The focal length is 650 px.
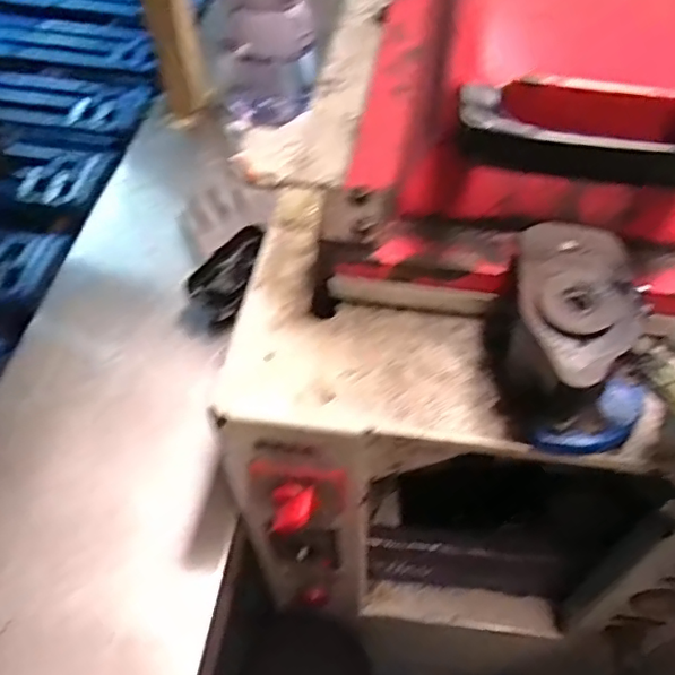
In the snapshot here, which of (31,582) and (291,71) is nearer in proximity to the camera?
(31,582)

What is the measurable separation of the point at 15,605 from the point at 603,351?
0.432m

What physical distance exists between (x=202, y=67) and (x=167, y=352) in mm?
376

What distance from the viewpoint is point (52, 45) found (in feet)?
3.250

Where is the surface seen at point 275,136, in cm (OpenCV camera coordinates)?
(-6.9, -23.7, 78.5)

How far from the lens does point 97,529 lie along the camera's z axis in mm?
521

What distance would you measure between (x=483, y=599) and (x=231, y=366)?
0.431 meters

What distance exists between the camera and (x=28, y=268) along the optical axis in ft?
2.341

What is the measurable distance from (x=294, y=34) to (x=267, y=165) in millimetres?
148

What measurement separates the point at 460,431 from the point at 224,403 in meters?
0.140

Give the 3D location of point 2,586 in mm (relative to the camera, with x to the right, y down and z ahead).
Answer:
(-234, 177, 483)

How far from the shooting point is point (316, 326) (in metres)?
0.421

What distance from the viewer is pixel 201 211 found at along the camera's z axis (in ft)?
2.328

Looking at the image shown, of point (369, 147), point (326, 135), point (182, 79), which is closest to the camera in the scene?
point (369, 147)

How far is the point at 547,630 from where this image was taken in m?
0.653

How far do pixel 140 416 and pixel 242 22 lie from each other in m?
0.446

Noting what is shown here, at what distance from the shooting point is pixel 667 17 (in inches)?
16.86

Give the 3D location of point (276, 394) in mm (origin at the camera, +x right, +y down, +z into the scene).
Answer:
(-34, 34, 390)

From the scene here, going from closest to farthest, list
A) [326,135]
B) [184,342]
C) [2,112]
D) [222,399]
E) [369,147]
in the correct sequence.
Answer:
[222,399] → [369,147] → [326,135] → [184,342] → [2,112]

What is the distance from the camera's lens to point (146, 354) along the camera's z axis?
0.621 metres

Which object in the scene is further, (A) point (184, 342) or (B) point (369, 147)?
(A) point (184, 342)

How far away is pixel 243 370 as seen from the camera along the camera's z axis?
1.328 feet

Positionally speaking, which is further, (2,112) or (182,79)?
(2,112)
